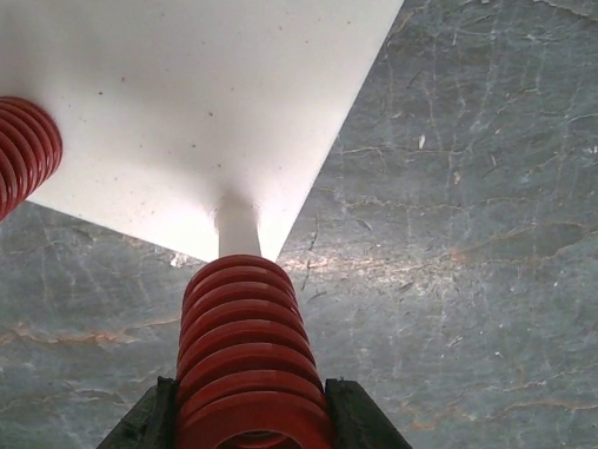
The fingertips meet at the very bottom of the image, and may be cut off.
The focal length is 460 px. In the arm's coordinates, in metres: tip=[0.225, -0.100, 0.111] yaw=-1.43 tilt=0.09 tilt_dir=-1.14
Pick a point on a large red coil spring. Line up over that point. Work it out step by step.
Large red coil spring: at (251, 367)
Going straight down, the gripper lands at: (263, 427)
Offset right in the picture ≈ -0.002 m
Offset up in the picture ≈ 0.014 m
Picture right, in the arm's axes = (cos(yaw), sin(yaw)) = (cos(-1.43), sin(-1.43)) = (0.140, -0.990)
Picture up, in the arm's axes = (-sin(yaw), cos(yaw)) = (0.990, 0.140)
Move = offset right × picture right + offset up × picture up = -0.002 × (0.140, -0.990) + 0.014 × (0.990, 0.140) = (0.014, 0.004) m
New position = tip + move = (0.225, -0.100) + (0.014, 0.004) = (0.239, -0.096) m
Distance to move = √(0.014² + 0.004²) = 0.015 m
Already lined up (within 0.02 m)? 0.015 < 0.02, so yes
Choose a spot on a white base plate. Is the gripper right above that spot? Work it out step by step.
White base plate: at (183, 84)
Going straight down, the gripper lands at: (263, 427)
Offset right in the picture ≈ -0.018 m
Offset up in the picture ≈ 0.062 m
Picture right, in the arm's axes = (cos(yaw), sin(yaw)) = (cos(-1.43), sin(-1.43)) = (0.140, -0.990)
Picture up, in the arm's axes = (-sin(yaw), cos(yaw)) = (0.990, 0.140)
Move = offset right × picture right + offset up × picture up = -0.018 × (0.140, -0.990) + 0.062 × (0.990, 0.140) = (0.059, 0.026) m
New position = tip + move = (0.225, -0.100) + (0.059, 0.026) = (0.284, -0.074) m
Distance to move = √(0.059² + 0.026²) = 0.064 m
Lined up (within 0.02 m)? 0.064 ≥ 0.02, so no
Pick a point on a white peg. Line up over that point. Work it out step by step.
White peg: at (236, 225)
Going straight down, the gripper lands at: (263, 427)
Offset right in the picture ≈ -0.003 m
Offset up in the picture ≈ 0.016 m
Picture right, in the arm's axes = (cos(yaw), sin(yaw)) = (cos(-1.43), sin(-1.43)) = (0.140, -0.990)
Picture up, in the arm's axes = (-sin(yaw), cos(yaw)) = (0.990, 0.140)
Move = offset right × picture right + offset up × picture up = -0.003 × (0.140, -0.990) + 0.016 × (0.990, 0.140) = (0.015, 0.005) m
New position = tip + move = (0.225, -0.100) + (0.015, 0.005) = (0.240, -0.095) m
Distance to move = √(0.015² + 0.005²) = 0.016 m
Already lined up (within 0.02 m)? 0.016 < 0.02, so yes
